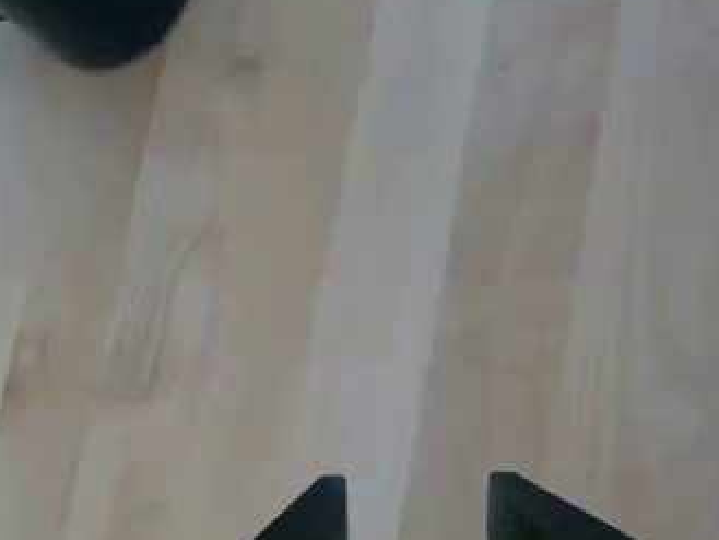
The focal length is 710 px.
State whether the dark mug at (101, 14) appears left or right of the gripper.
Left.
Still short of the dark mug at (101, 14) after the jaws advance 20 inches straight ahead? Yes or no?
No.
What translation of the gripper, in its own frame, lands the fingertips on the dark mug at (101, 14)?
Left: 4.4 inches / up: 3.7 inches / forward: 8.8 inches.
